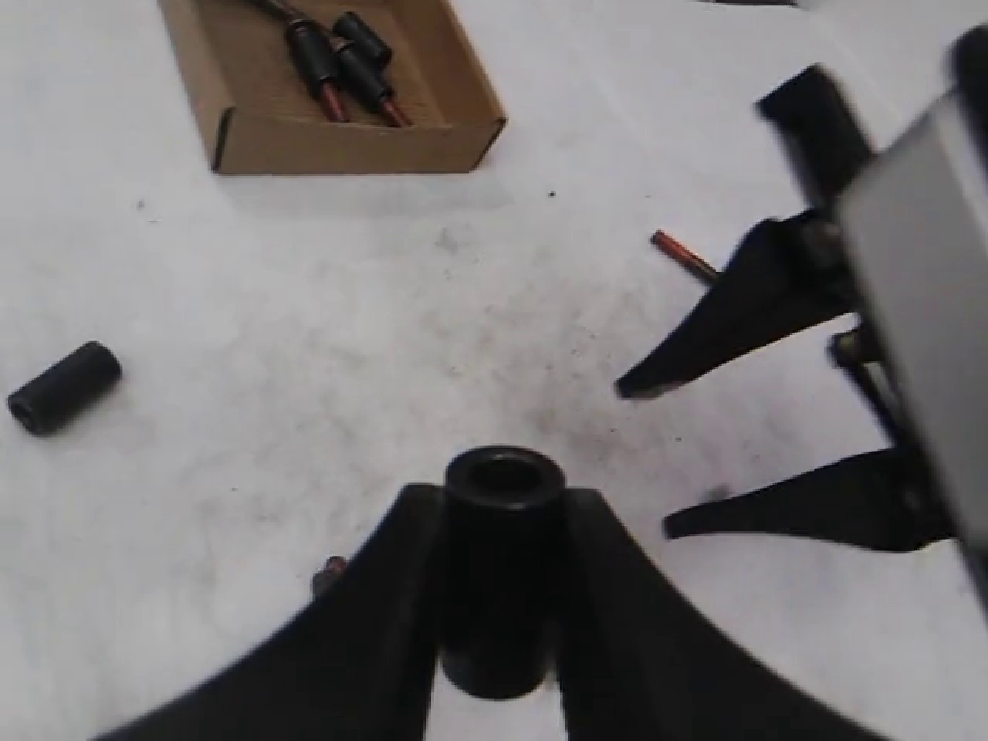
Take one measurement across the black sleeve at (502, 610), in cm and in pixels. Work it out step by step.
Physical span ~ 3.7 cm
Endpoints: (500, 700), (508, 447)
Apparent span = sqrt((508 - 500)**2 + (700 - 447)**2) = 253 px
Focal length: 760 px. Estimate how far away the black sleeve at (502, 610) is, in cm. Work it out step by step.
Distance from the camera = focal length * physical span / apparent span = 760 * 3.7 / 253 = 11.1 cm
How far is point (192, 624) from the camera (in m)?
0.254
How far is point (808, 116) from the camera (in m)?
0.211
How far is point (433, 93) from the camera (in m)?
0.458
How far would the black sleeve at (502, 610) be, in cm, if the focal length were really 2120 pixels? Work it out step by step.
Distance from the camera = focal length * physical span / apparent span = 2120 * 3.7 / 253 = 31.0 cm
